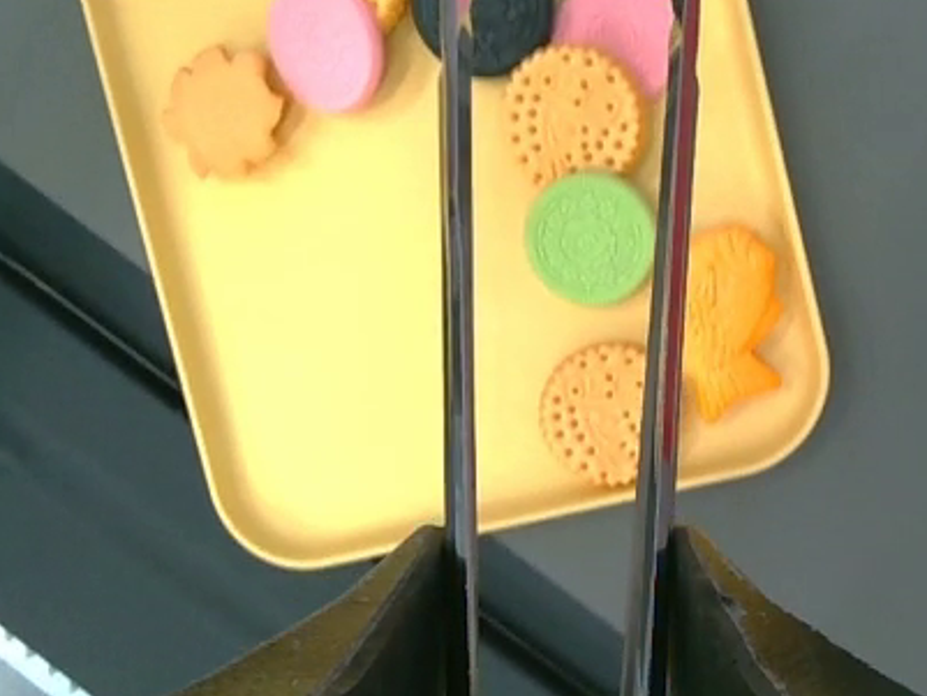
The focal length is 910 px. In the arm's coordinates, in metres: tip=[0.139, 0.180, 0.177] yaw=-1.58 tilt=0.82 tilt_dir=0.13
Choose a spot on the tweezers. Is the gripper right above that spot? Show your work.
Tweezers: pixel (458, 630)
Spot straight below the gripper: (628, 448)
Offset right in the picture ~ -0.011 m
Offset up in the picture ~ -0.009 m
Picture right, in the arm's axes = (cos(yaw), sin(yaw)) = (cos(-1.58), sin(-1.58)) = (-0.009, -1.000)
Picture up, in the arm's axes = (-sin(yaw), cos(yaw)) = (1.000, -0.009)
Move = offset right * picture right + offset up * picture up = -0.011 * (-0.009, -1.000) + (-0.009) * (1.000, -0.009) = (-0.009, 0.011) m
Target = tip + move = (0.139, 0.180) + (-0.009, 0.011) = (0.130, 0.191) m
Length of the move = sqrt((-0.009)**2 + 0.011**2) = 0.014 m
Lined up (within 0.02 m)? 0.014 < 0.02, so yes
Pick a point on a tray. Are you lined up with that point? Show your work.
Tray: pixel (294, 271)
Spot straight below the gripper: (628, 448)
Offset right in the picture ~ -0.122 m
Offset up in the picture ~ 0.060 m
Picture right, in the arm's axes = (cos(yaw), sin(yaw)) = (cos(-1.58), sin(-1.58)) = (-0.009, -1.000)
Picture up, in the arm's axes = (-sin(yaw), cos(yaw)) = (1.000, -0.009)
Move = offset right * picture right + offset up * picture up = -0.122 * (-0.009, -1.000) + 0.060 * (1.000, -0.009) = (0.061, 0.121) m
Target = tip + move = (0.139, 0.180) + (0.061, 0.121) = (0.200, 0.301) m
Length of the move = sqrt(0.061**2 + 0.121**2) = 0.136 m
Lined up (within 0.02 m)? 0.136 >= 0.02, so no
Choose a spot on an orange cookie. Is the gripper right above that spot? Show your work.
Orange cookie: pixel (572, 107)
Spot straight below the gripper: (628, 448)
Offset right in the picture ~ -0.019 m
Offset up in the picture ~ 0.111 m
Picture right, in the arm's axes = (cos(yaw), sin(yaw)) = (cos(-1.58), sin(-1.58)) = (-0.009, -1.000)
Picture up, in the arm's axes = (-sin(yaw), cos(yaw)) = (1.000, -0.009)
Move = offset right * picture right + offset up * picture up = -0.019 * (-0.009, -1.000) + 0.111 * (1.000, -0.009) = (0.111, 0.018) m
Target = tip + move = (0.139, 0.180) + (0.111, 0.018) = (0.250, 0.198) m
Length of the move = sqrt(0.111**2 + 0.018**2) = 0.112 m
Lined up (within 0.02 m)? 0.112 >= 0.02, so no
